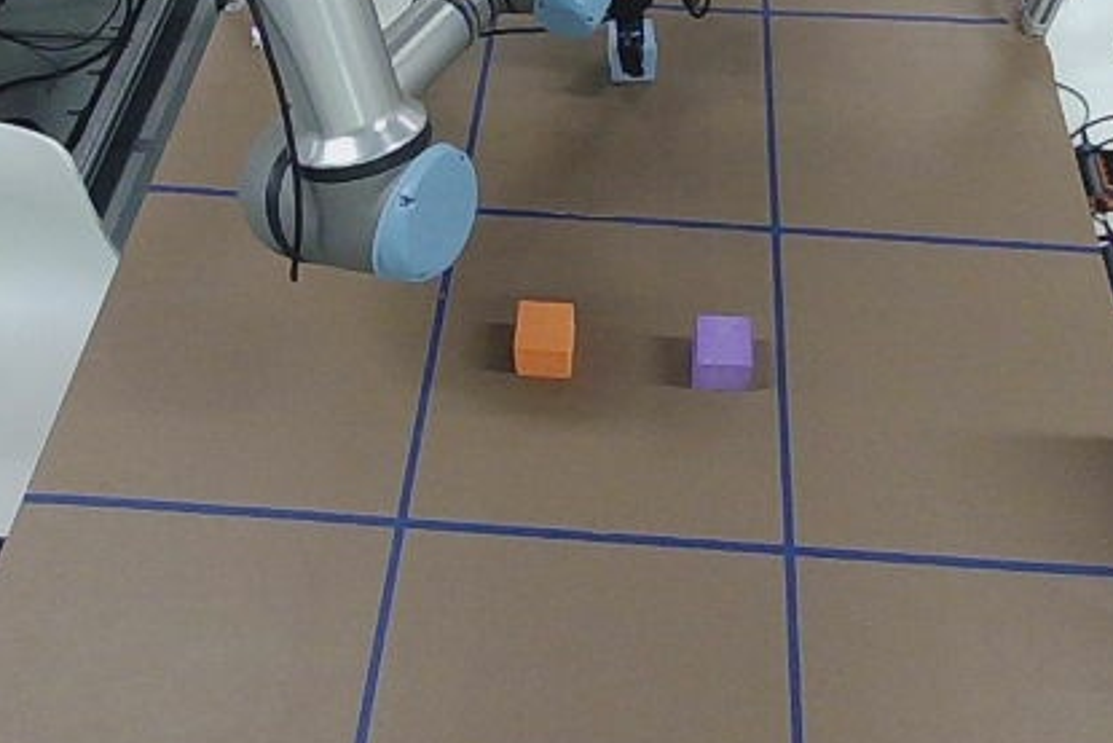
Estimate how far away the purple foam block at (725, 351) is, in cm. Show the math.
Endpoints: (725, 312), (725, 390)
Real size ~ 8.7 cm
Apparent size = 390 - 312 = 78 px
Focal length ~ 990 px
Depth = focal length * real size / apparent size = 990 * 8.7 / 78 = 110.4 cm
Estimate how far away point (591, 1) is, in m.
1.056
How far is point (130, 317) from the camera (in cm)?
115.3
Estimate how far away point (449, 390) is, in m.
1.106
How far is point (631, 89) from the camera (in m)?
1.362
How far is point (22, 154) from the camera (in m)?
1.416
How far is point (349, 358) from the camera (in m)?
1.126
